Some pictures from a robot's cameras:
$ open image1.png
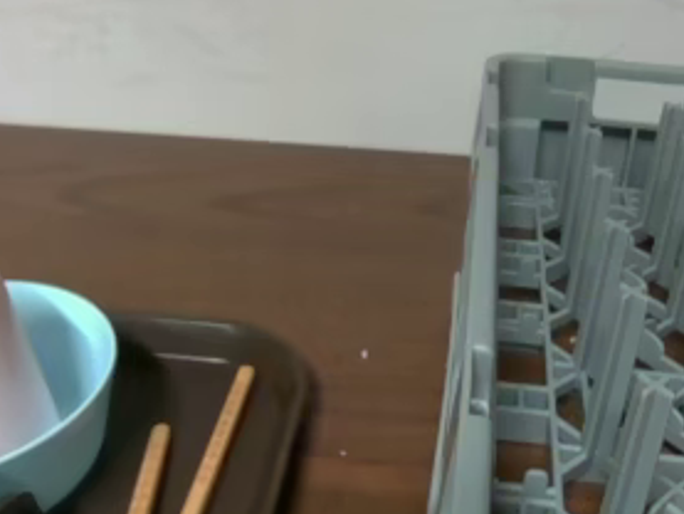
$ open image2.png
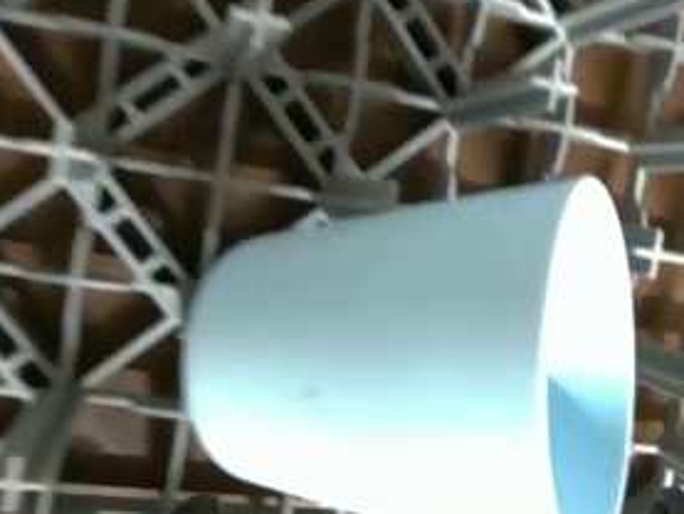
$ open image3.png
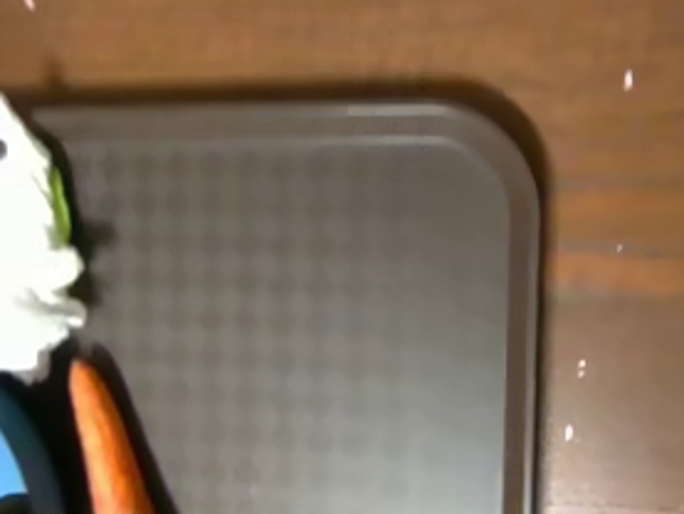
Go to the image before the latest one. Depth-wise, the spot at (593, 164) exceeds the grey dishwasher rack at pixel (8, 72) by 4.9cm.
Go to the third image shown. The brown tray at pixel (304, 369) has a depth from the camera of 36.8cm.
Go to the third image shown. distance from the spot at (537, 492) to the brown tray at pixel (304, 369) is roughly 11.6cm
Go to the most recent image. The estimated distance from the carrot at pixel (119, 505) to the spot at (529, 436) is 18.9cm.
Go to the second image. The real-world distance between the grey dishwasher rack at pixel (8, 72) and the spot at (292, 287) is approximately 14.0cm.
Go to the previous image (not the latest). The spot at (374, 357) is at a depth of 14.3cm.
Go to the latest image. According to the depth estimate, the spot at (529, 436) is 33.5cm from the camera.
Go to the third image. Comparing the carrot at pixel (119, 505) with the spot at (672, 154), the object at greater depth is the carrot at pixel (119, 505).
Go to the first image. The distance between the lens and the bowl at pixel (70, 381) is 34.5cm.
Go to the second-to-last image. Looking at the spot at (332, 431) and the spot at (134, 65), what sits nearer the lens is the spot at (332, 431).
